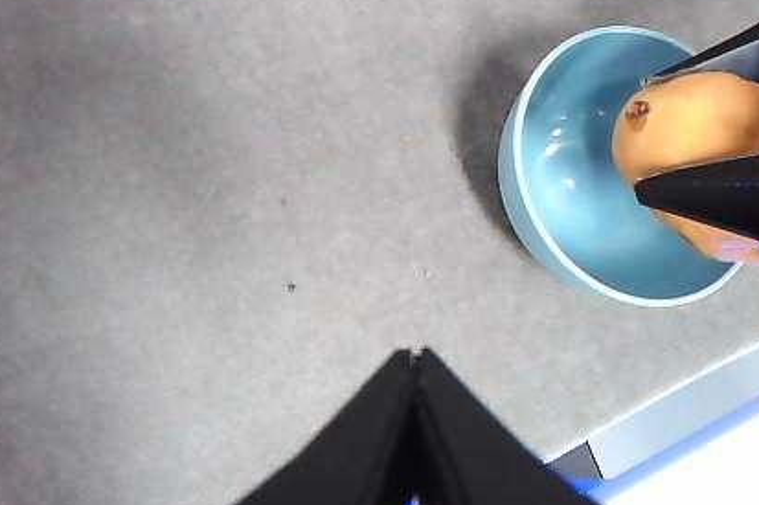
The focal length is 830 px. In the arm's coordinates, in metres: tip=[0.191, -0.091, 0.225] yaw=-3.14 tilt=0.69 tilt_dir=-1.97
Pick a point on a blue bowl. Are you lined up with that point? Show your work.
Blue bowl: pixel (572, 208)
Where the gripper would land if it went straight down: (244, 427)
Error right in the picture ~ 0.146 m
Error up in the picture ~ 0.099 m
Picture right, in the arm's axes = (cos(yaw), sin(yaw)) = (cos(-3.14), sin(-3.14)) = (-1.000, -0.002)
Picture up, in the arm's axes = (-sin(yaw), cos(yaw)) = (0.002, -1.000)
Move = error right * picture right + error up * picture up = 0.146 * (-1.000, -0.002) + 0.099 * (0.002, -1.000) = (-0.146, -0.099) m
Target = tip + move = (0.191, -0.091) + (-0.146, -0.099) = (0.045, -0.190) m
Length of the move = sqrt((-0.146)**2 + (-0.099)**2) = 0.176 m
Lined up (within 0.02 m)? 0.176 >= 0.02, so no
